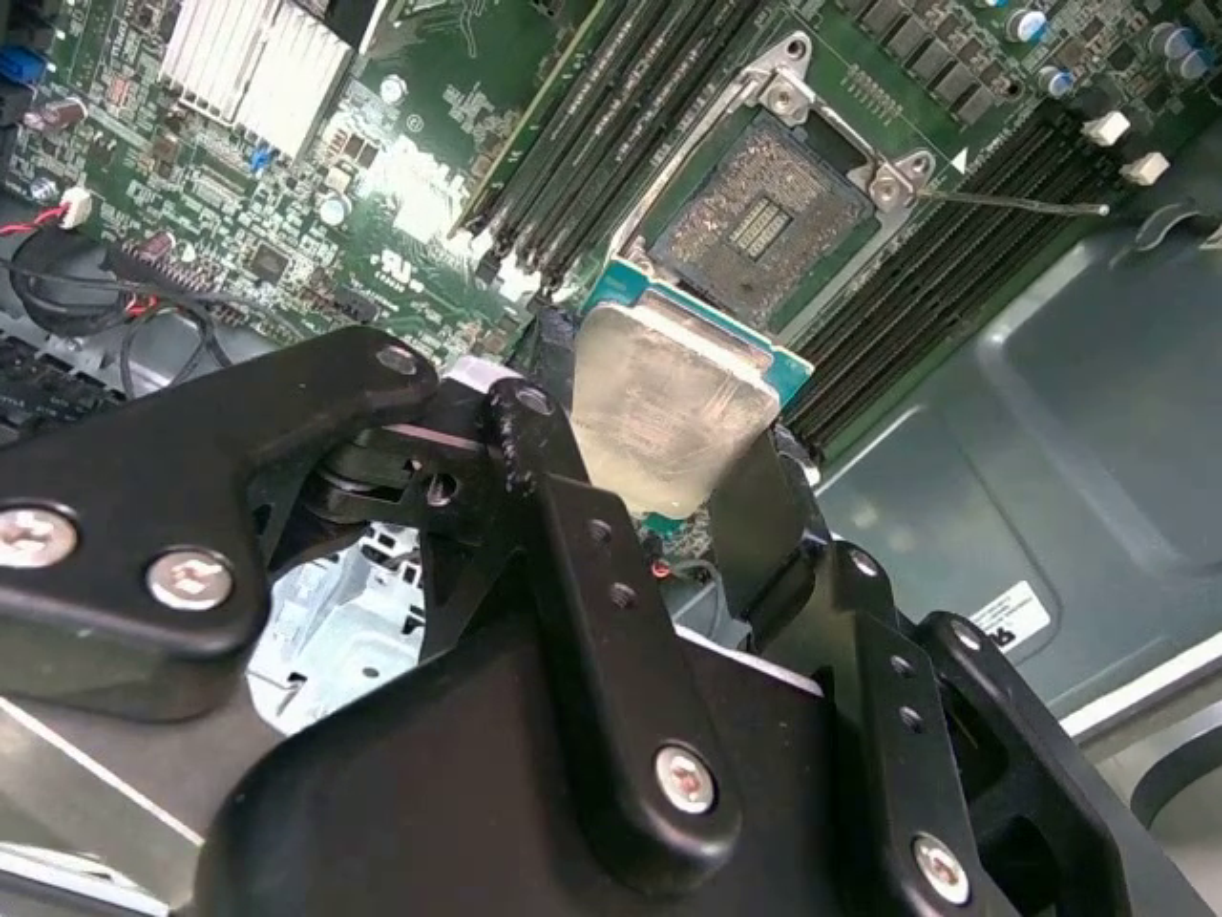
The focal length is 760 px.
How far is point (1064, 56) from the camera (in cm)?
22.4
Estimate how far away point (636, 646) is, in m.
0.073
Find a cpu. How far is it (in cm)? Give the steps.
Location: (669, 383)
Opposite edges: (574, 351), (742, 450)
Size in pixels = √((742 - 574)² + (450 - 351)²) = 195 px
Actual size ≈ 3.9 cm
Distance from the camera = focal length × actual size / size in pixels = 760 × 3.9 / 195 = 15.2 cm
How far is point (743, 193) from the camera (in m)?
0.248
